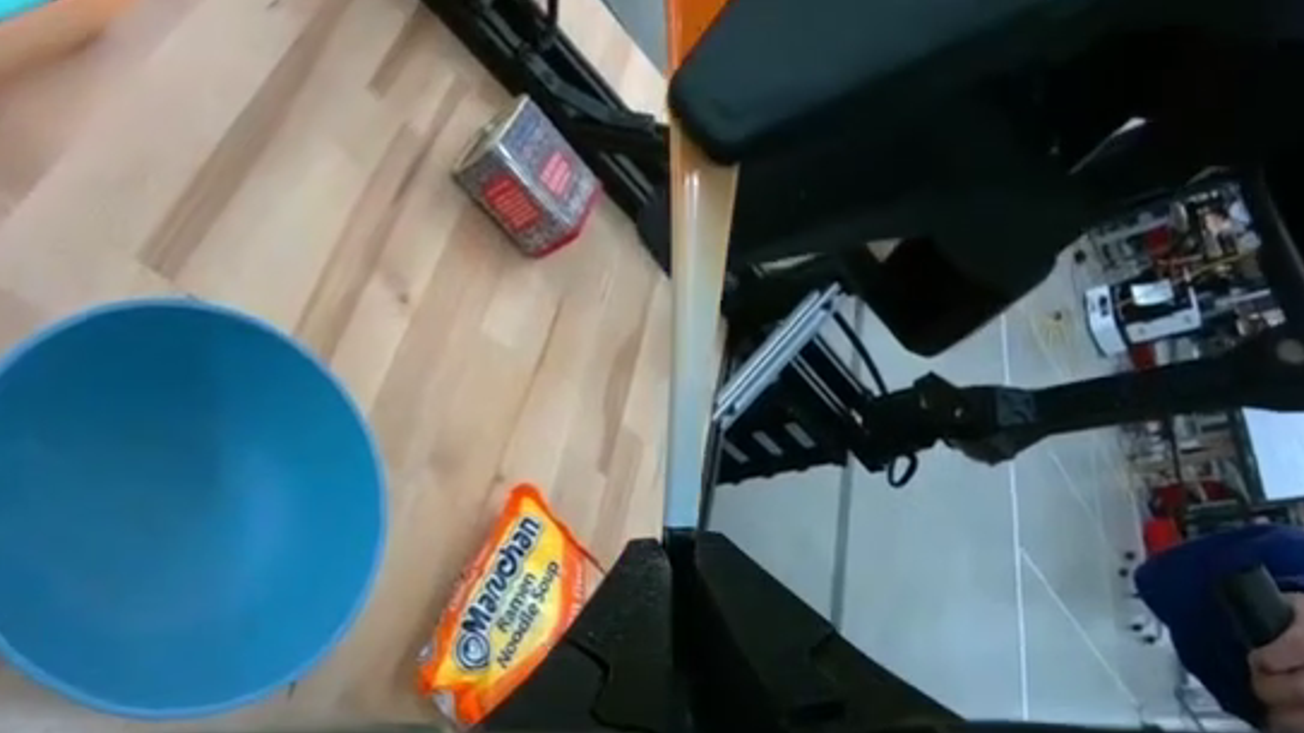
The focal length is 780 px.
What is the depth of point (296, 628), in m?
0.309
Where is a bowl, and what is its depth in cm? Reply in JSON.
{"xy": [162, 496], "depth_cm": 32.4}
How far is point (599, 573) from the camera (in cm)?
47.0
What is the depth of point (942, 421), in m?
0.763
